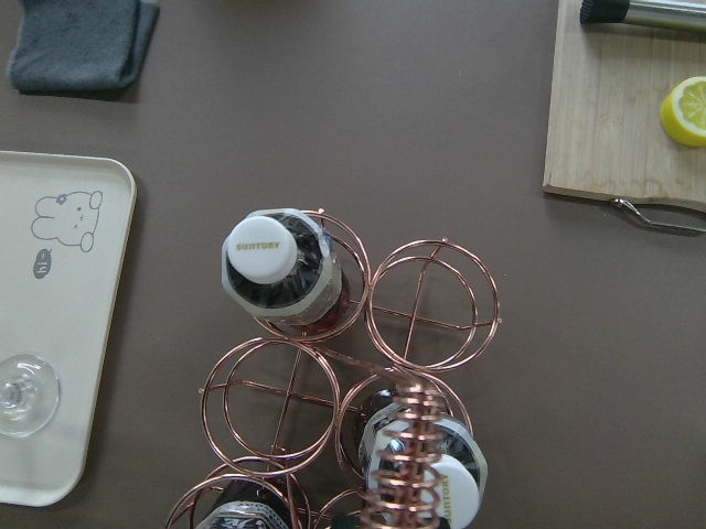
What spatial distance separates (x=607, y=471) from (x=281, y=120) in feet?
1.458

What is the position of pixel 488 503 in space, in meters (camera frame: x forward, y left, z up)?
(0.440, -0.115, -0.202)

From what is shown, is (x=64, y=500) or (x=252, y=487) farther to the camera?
(x=64, y=500)

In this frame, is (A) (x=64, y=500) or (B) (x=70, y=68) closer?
(A) (x=64, y=500)

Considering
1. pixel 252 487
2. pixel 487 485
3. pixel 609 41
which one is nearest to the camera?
pixel 252 487

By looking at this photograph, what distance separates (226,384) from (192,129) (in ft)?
0.851

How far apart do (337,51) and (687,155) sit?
35.8 centimetres

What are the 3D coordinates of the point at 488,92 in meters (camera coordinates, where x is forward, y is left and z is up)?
(0.519, -0.136, 0.178)

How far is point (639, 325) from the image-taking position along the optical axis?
464 mm

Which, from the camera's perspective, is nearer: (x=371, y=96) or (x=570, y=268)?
(x=570, y=268)

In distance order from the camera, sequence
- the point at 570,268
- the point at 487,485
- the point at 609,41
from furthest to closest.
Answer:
the point at 609,41
the point at 570,268
the point at 487,485

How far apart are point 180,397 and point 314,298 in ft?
0.775

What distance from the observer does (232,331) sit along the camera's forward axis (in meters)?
0.481

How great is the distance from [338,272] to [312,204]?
0.174 m

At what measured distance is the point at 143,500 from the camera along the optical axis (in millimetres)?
453

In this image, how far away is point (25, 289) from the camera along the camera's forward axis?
497 mm

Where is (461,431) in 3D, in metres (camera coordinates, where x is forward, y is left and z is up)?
(0.295, -0.062, -0.094)

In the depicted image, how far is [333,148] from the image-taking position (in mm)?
514

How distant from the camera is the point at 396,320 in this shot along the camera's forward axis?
0.476m

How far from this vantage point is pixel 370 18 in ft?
1.784

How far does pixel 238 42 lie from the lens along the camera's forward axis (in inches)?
21.43

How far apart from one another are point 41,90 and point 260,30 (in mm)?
241

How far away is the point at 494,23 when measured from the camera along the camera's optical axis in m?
0.536
